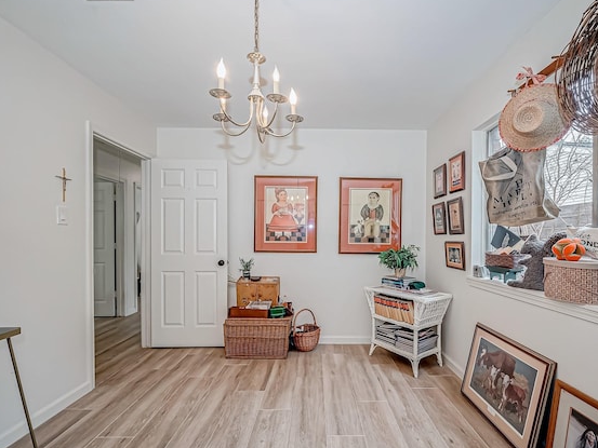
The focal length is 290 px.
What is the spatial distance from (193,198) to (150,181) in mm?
492

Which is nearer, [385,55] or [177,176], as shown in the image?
[385,55]

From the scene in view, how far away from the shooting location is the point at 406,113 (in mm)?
2863

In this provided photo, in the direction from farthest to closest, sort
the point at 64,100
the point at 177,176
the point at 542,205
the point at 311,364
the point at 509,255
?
1. the point at 177,176
2. the point at 311,364
3. the point at 64,100
4. the point at 509,255
5. the point at 542,205

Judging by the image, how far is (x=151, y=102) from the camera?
279 centimetres

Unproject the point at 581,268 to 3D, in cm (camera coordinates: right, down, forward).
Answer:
(130, 20, 128)

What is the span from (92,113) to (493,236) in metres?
3.24

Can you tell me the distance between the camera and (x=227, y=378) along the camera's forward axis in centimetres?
256

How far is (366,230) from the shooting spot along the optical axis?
332cm

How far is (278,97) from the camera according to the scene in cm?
134

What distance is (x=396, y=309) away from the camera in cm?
264

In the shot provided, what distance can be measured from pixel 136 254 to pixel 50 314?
3.04 metres

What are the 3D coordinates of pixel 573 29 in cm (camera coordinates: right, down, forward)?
(134, -95, 135)

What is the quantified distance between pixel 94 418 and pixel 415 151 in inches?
145

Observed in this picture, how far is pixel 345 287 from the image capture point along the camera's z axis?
335cm

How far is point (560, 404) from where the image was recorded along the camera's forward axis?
4.49ft

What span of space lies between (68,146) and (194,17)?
1.34 m

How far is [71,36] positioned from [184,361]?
271 cm

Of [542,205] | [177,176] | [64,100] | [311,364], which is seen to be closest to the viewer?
[542,205]

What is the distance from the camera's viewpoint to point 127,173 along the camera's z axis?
4587mm

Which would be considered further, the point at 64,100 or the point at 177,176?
the point at 177,176

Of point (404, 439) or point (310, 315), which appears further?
point (310, 315)

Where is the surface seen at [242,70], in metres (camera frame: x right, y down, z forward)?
(-0.40, -1.11, 2.16)
